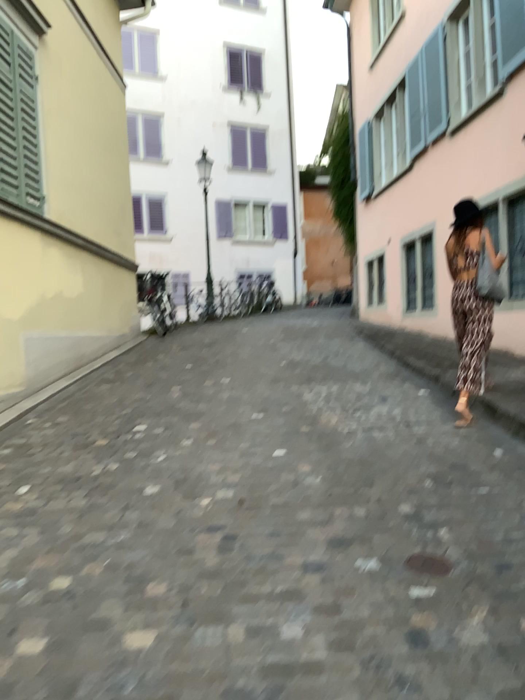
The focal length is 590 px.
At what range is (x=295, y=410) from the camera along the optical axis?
484 centimetres

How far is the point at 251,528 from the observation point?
2.77 metres

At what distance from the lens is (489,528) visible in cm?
271

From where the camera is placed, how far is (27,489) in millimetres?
3287

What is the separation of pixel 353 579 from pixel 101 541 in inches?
45.1

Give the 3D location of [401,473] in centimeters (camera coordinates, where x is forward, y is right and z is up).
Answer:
(341, 82, -76)

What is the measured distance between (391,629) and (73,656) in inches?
42.0

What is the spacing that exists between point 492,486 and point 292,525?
3.80 feet

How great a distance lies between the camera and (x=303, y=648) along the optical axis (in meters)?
1.93

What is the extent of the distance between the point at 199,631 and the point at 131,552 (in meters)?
0.65

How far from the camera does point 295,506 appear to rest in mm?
3000

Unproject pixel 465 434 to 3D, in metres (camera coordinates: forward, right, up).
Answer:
(4.02, 1.40, -0.63)

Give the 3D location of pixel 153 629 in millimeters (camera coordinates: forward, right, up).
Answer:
(2037, -377, -997)

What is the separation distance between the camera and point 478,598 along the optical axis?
219 centimetres

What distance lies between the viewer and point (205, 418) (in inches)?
183

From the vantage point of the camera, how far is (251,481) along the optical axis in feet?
11.0

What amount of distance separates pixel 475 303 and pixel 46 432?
11.1 feet
